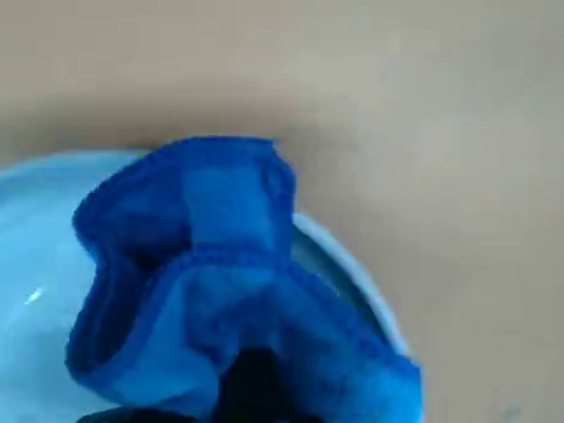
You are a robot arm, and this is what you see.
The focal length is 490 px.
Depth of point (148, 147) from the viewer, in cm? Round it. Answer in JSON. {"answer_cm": 17}
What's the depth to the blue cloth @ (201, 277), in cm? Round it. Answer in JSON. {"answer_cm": 12}
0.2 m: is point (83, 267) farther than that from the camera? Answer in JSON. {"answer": false}
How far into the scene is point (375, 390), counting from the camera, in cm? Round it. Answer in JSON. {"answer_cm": 12}
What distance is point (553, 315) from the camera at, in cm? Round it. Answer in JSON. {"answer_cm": 18}
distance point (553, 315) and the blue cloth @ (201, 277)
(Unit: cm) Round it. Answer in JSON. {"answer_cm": 14}
